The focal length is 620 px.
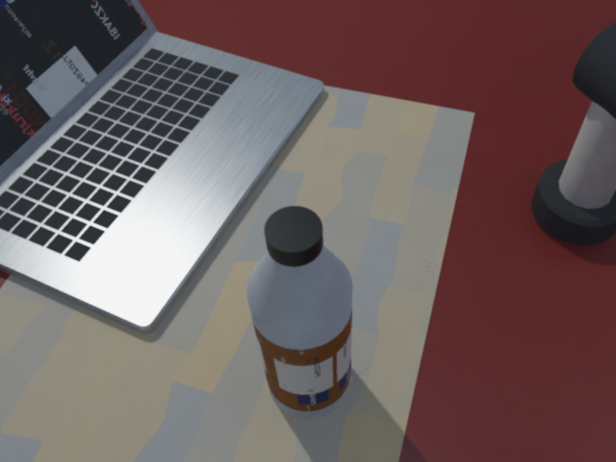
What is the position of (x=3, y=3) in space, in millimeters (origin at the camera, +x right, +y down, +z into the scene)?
(-277, -208, 583)

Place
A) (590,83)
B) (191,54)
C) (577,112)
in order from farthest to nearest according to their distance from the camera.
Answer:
(191,54) > (577,112) > (590,83)

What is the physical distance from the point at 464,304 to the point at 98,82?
0.439 metres

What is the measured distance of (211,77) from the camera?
0.664 meters

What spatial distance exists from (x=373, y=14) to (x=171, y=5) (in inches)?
9.76

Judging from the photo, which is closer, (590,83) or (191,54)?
(590,83)

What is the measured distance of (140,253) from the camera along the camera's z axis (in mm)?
531

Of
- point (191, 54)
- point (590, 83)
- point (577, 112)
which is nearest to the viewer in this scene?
point (590, 83)

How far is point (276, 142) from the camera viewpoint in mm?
603

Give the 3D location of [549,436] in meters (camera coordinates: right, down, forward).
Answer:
(0.171, 0.146, 0.433)

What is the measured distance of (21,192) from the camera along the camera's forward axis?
1.894 ft

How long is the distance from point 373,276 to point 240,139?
0.647ft

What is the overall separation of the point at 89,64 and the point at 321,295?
443 millimetres

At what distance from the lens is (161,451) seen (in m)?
0.441

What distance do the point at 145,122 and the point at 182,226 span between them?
5.54 inches

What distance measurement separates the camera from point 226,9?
0.762 m

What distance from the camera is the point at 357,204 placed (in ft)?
1.862

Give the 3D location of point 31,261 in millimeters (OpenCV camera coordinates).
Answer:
(-230, 25, 531)

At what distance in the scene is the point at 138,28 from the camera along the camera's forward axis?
69.8 centimetres

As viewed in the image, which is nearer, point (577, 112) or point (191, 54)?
point (577, 112)

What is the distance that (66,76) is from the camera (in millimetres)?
635

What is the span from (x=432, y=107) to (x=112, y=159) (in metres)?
0.324
